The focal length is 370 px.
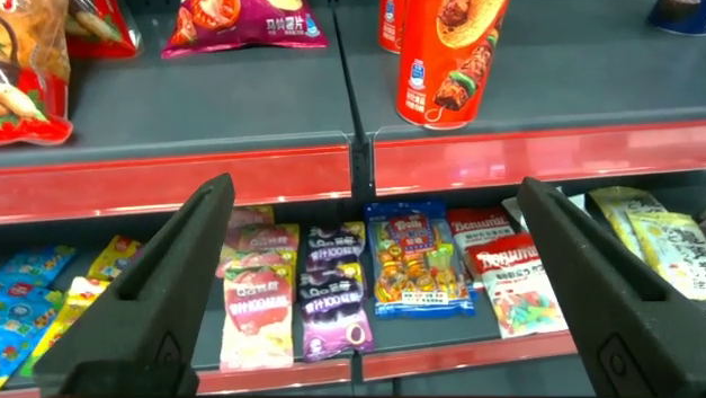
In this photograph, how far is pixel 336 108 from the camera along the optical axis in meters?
0.30

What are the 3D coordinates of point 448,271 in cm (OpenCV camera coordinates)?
(15.8, 12.0, 61.5)

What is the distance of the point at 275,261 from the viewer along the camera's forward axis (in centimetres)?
62.0

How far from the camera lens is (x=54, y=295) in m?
0.63

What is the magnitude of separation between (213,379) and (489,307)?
1.448ft

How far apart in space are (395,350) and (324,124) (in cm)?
40.7

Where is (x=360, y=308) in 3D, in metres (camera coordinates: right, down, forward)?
(0.012, 0.173, 0.584)

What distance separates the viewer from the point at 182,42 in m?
0.36

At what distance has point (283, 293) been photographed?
583 millimetres

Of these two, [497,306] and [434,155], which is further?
[497,306]

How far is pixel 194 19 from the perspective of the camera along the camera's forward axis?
13.80 inches

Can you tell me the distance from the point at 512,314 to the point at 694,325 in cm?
56.9

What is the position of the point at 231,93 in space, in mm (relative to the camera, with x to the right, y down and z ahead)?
(-105, -91, 317)

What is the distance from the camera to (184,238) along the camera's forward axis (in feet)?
0.31

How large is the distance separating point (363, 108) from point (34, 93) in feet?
0.80

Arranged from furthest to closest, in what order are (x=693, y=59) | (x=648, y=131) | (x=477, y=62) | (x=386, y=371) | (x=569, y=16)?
(x=386, y=371)
(x=569, y=16)
(x=693, y=59)
(x=648, y=131)
(x=477, y=62)

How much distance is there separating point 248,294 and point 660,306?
22.33 inches

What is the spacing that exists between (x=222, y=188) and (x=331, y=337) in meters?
0.49

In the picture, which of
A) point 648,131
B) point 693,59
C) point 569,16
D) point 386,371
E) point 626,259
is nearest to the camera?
point 626,259

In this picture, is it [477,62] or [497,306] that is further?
[497,306]

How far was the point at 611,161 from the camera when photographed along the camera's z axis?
29.4 centimetres

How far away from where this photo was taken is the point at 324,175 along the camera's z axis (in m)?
0.27
